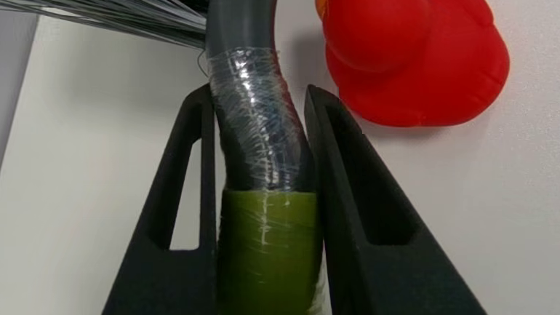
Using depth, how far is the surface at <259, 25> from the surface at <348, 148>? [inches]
1.3 in
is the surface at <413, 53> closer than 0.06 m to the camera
No
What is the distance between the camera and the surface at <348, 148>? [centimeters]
Estimated at 10.1 cm.
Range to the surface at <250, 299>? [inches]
I'd estimate 3.5 in.
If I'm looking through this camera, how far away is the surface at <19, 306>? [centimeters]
Close to 22.7 cm.
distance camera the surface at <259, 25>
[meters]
Depth: 0.097 m.
